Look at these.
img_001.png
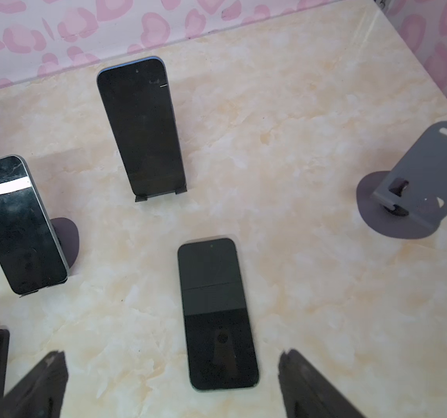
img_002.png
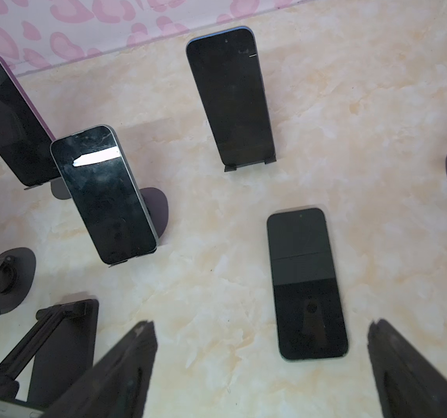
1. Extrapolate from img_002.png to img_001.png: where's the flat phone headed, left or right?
Left
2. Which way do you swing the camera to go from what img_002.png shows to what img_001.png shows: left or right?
Right
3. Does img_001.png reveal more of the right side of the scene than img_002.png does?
Yes
